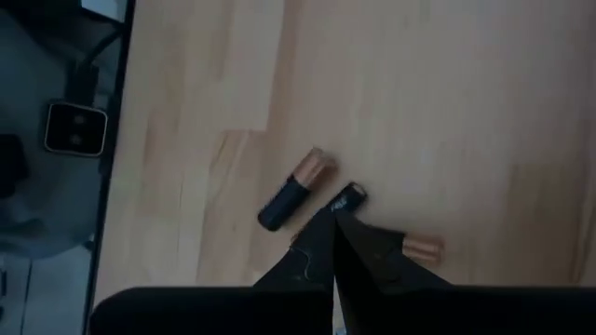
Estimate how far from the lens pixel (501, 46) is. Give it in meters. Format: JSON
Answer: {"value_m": 0.110}
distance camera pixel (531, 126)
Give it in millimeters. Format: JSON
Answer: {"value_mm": 103}
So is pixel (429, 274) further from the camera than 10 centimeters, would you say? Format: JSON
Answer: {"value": false}
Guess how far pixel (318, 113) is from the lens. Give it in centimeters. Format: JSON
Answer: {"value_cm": 15.6}
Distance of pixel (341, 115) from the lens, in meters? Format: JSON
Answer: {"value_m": 0.147}
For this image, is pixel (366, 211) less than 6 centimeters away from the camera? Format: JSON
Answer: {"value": false}
